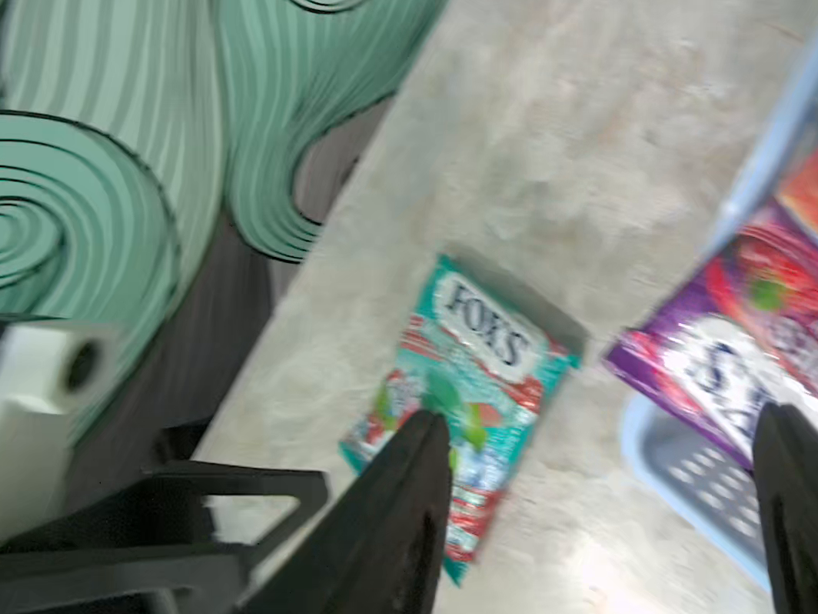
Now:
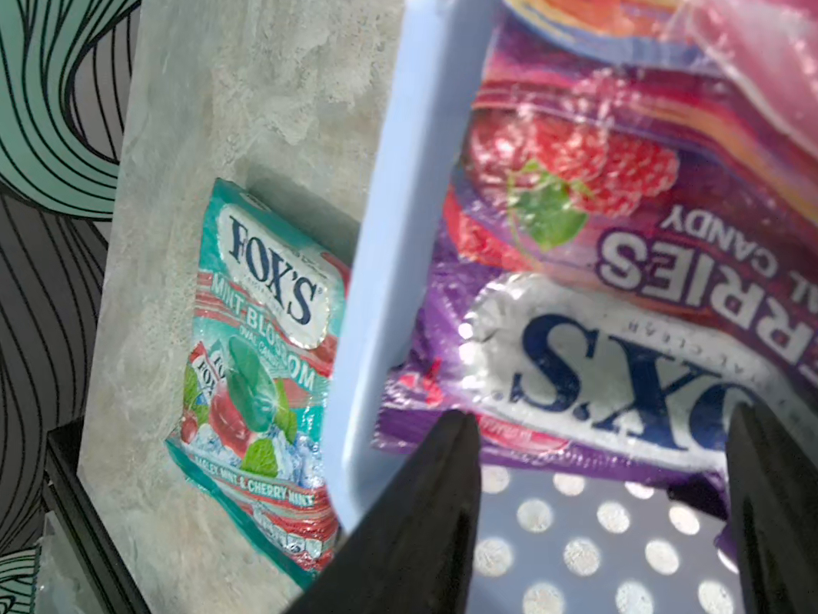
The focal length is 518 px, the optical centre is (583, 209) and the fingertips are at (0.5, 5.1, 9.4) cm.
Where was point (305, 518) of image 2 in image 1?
[471, 514]
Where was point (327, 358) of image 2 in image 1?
[526, 392]
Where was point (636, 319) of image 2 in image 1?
[766, 369]
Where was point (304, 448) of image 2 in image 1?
[489, 457]
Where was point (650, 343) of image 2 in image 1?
[766, 384]
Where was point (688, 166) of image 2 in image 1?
out of view
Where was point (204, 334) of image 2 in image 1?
[403, 362]
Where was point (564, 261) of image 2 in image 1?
[757, 319]
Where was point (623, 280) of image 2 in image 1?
[779, 342]
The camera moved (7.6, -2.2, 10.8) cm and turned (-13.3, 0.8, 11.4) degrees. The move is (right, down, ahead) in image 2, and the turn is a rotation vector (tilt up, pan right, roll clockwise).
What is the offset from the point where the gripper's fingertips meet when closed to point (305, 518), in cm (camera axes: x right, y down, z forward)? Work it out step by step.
Match in image 1: (471, 514)
Lens distortion: small
Corrected for the turn = (471, 514) rotated by (13.3, -0.8, -11.4) degrees = (520, 385)
Parallax in x = 520 − 305 = 215 px
Pixels from centre = 520 − 583 = -63 px
Depth = (focal length × move right − pixels from centre × move ahead) / parallax = (518 × 7.6 − (-63) × 10.8) / 215 = (3936.8 − (-680.4)) / 215 = 4617.2 / 215 = 21.5 cm
Right of the camera ≈ -11.6 cm
Down from the camera ≈ 12.0 cm
From the fingertips = (right, down, depth) − fingertips = (-11.6, 12.0, 21.5) − (0.5, 5.1, 9.4) = (-12.1, 6.9, 12.1) cm
Between the fingers? no
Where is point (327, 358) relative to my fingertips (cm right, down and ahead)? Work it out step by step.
Match in image 1: (526, 392)
Lens distortion: small
Corrected for the turn = (526, 392) rotated by (13.3, -0.8, -11.4) degrees = (546, 274)
Parallax in x = 546 − 327 = 219 px
Pixels from centre = 546 − 583 = -37 px
Depth = (focal length × move right − pixels from centre × move ahead) / parallax = (518 × 7.6 − (-37) × 10.8) / 219 = (3936.8 − (-399.6)) / 219 = 4336.4 / 219 = 19.8 cm
Right of the camera ≈ -9.8 cm
Down from the camera ≈ 5.3 cm
From the fingertips = (right, down, depth) − fingertips = (-9.8, 5.3, 19.8) − (0.5, 5.1, 9.4) = (-10.3, 0.2, 10.4) cm
Between the fingers? no
